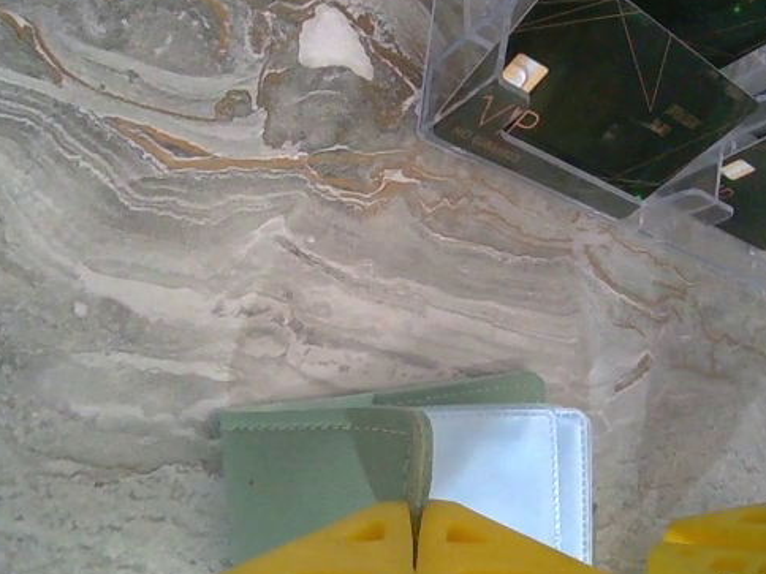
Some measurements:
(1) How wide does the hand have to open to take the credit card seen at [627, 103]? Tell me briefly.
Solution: Width-wise, the credit card seen at [627, 103] comes in at 4.2cm.
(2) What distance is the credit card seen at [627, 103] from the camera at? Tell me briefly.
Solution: The z-distance from the camera to the credit card seen at [627, 103] is 17.4cm.
